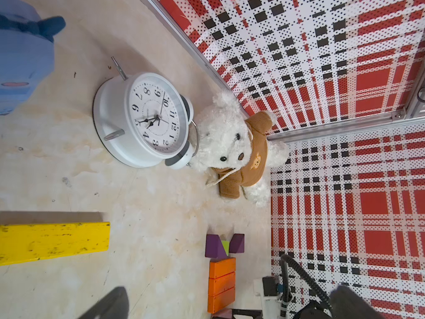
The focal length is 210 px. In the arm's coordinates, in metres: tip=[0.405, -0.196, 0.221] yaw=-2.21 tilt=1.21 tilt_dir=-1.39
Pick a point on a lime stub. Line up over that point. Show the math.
Lime stub: pixel (225, 247)
Where the gripper would land: (32, 273)
Error right in the picture ≈ 0.319 m
Error up in the picture ≈ 0.019 m
Picture right, in the arm's axes = (cos(yaw), sin(yaw)) = (cos(-2.21), sin(-2.21)) = (-0.597, -0.803)
Picture up, in the arm's axes = (-sin(yaw), cos(yaw)) = (0.803, -0.597)
Move = error right · picture right + error up · picture up = 0.319 · (-0.597, -0.803) + 0.019 · (0.803, -0.597) = (-0.175, -0.268) m
Goal = tip + move = (0.405, -0.196) + (-0.175, -0.268) = (0.230, -0.464) m
Length of the move = √((-0.175)² + (-0.268)²) = 0.320 m
Lined up before moving (within 0.02 m)? 0.320 ≥ 0.02, so no
